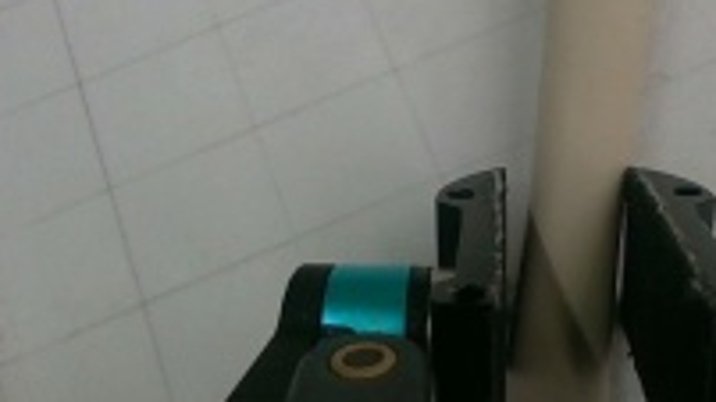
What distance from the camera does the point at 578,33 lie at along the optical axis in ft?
0.32

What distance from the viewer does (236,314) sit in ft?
0.38

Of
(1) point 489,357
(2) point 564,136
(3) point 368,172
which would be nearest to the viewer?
(1) point 489,357

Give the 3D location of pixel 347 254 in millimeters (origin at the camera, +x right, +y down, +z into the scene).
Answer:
(-1, 8, 115)

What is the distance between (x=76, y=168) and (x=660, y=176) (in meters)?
0.09

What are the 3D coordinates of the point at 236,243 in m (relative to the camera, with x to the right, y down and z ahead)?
(-0.017, 0.006, 0.120)

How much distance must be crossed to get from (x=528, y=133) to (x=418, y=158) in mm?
18

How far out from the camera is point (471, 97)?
0.387 feet

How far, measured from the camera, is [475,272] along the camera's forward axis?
0.07 meters

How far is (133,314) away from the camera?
0.12m

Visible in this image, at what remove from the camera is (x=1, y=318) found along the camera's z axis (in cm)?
12.5

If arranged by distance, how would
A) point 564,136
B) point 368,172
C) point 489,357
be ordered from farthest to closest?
1. point 368,172
2. point 564,136
3. point 489,357

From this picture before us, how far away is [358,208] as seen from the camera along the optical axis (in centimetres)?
11.7

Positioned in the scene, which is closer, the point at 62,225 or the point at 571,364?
the point at 571,364

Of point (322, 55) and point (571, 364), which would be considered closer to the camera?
point (571, 364)

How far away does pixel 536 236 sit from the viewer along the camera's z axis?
94 mm

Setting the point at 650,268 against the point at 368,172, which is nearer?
the point at 650,268

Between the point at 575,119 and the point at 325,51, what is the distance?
46mm

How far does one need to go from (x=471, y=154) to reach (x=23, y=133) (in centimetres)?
7.2

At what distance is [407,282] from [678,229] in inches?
1.12

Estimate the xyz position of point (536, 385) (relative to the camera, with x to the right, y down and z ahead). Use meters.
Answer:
(0.021, 0.022, 0.089)

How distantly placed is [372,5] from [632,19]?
4.6 centimetres

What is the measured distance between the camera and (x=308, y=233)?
11.8cm
